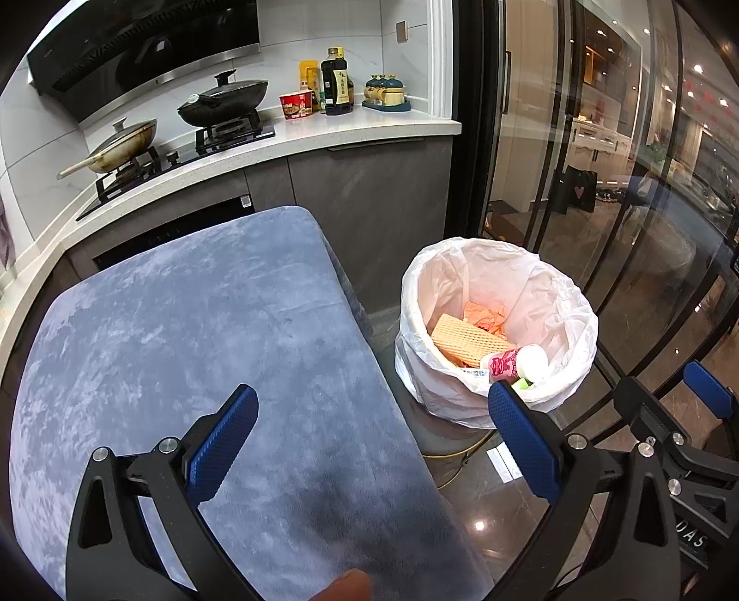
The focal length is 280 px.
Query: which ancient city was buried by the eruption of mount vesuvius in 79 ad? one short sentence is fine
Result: the roman city of pompeii was buried by that eruption.
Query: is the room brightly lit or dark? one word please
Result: bright
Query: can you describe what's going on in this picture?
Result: it's a wide view of a kitchen, with two pans on a stove along the back counter and a table covered in a soft blue-grey cloth in front. a lined trash bin with some rubbish in it sits to the right of the table, next to dark-framed glass doors. two black gripper jaws with blue pads reach in from the bottom.
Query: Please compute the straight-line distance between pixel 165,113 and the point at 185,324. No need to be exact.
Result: Approx. 115 centimetres.
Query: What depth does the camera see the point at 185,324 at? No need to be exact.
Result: Approx. 30 centimetres.
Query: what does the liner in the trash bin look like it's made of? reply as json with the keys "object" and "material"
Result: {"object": "bin liner", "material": "plastic"}
